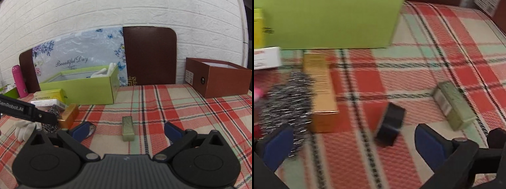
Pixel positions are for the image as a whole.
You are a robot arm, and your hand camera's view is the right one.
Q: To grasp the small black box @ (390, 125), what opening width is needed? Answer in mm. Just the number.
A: 21
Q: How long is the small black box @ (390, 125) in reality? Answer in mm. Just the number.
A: 42
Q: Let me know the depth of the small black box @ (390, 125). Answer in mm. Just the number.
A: 220
